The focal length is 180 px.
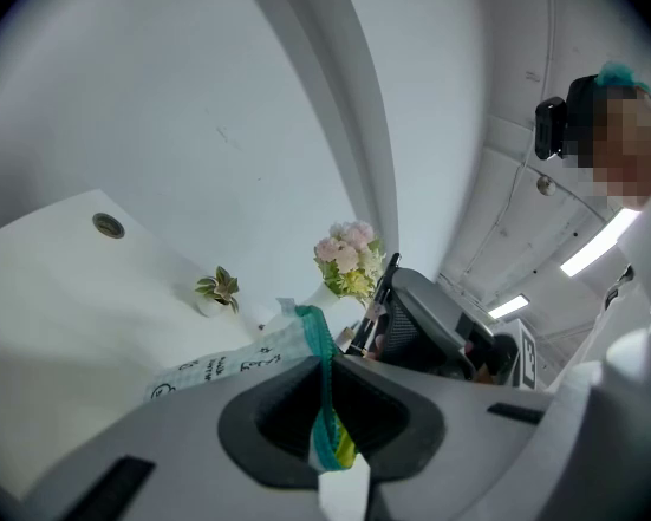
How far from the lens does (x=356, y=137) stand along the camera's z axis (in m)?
0.639

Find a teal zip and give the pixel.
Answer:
(325, 369)

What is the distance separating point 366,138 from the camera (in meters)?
0.627

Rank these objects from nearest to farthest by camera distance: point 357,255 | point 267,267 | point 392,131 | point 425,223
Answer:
point 357,255, point 392,131, point 267,267, point 425,223

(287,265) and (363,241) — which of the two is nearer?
(363,241)

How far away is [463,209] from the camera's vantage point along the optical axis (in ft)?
6.566

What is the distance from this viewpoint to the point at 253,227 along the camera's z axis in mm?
604

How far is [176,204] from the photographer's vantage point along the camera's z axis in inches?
15.73

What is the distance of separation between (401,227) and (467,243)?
2628 mm

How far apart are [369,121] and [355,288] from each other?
59.5cm

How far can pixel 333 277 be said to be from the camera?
0.335 metres

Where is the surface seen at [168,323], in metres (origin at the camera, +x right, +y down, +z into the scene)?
(-0.231, 0.089, 0.201)

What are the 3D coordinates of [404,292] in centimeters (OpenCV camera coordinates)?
(6.0, 2.4, 12.6)

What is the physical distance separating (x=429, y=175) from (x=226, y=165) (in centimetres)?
99.1

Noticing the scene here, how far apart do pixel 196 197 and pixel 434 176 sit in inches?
46.26

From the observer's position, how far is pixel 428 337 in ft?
0.384

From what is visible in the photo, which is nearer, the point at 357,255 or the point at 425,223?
the point at 357,255

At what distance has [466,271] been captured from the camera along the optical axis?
3.096 metres
